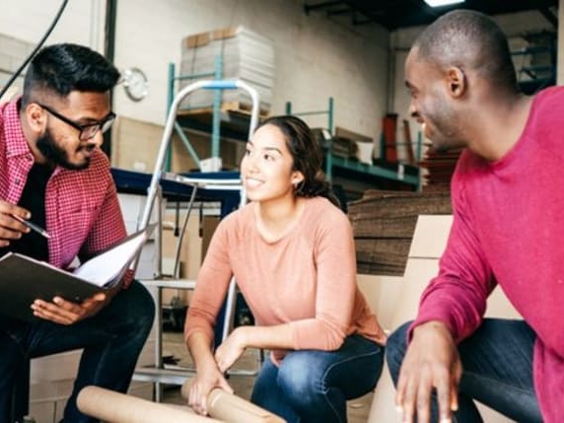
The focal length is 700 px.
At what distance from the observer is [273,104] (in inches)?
301

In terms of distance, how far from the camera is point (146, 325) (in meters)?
1.87

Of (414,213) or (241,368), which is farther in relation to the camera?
(241,368)

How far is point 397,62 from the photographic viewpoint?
1016cm

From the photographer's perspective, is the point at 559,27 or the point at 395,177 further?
the point at 395,177

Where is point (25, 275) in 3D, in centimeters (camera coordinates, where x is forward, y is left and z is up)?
(144, 53, -13)

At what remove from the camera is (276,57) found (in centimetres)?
776

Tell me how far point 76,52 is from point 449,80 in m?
0.91

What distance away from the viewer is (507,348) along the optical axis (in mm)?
1314

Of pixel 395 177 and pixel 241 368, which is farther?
pixel 395 177

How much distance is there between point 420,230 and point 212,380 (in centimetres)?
104

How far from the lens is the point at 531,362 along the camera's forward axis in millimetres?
1278

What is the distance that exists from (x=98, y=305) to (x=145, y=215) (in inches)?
27.4

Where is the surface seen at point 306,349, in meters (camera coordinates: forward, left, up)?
(1.63, -0.06, -0.32)

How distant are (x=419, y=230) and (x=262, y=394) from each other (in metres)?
0.86

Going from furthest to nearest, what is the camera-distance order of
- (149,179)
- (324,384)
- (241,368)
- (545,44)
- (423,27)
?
1. (423,27)
2. (545,44)
3. (241,368)
4. (149,179)
5. (324,384)

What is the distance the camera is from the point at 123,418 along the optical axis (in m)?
1.46

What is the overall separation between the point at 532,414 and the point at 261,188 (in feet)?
2.76

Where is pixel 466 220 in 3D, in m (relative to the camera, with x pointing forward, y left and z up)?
(1.34, -0.36, -0.02)

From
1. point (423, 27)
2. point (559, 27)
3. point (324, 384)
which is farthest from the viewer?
point (423, 27)

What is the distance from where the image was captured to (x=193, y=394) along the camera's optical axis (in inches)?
61.7

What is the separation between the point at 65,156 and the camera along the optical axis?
5.51 ft

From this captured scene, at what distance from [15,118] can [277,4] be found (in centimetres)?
660
